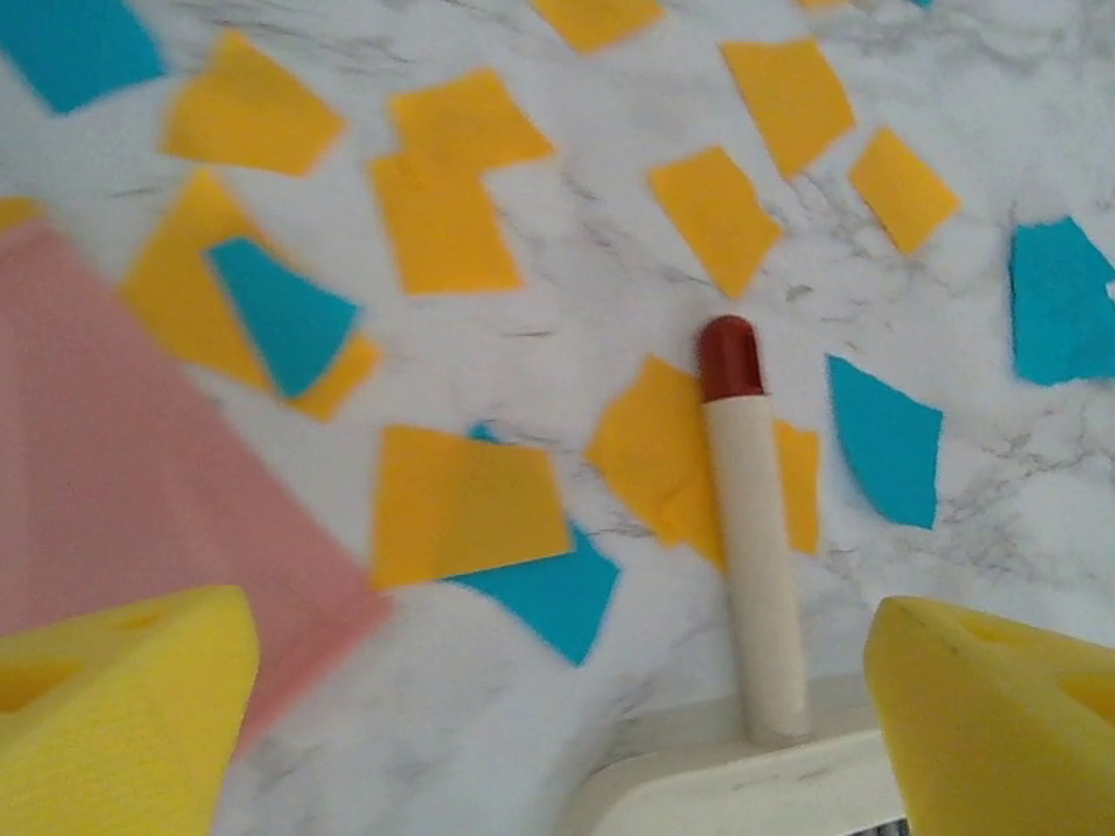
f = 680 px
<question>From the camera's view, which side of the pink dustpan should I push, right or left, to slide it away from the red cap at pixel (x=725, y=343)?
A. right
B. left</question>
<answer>A. right</answer>
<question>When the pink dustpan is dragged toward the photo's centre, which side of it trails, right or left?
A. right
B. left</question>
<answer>B. left</answer>
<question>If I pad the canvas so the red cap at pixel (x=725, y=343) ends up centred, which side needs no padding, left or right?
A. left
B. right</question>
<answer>A. left</answer>
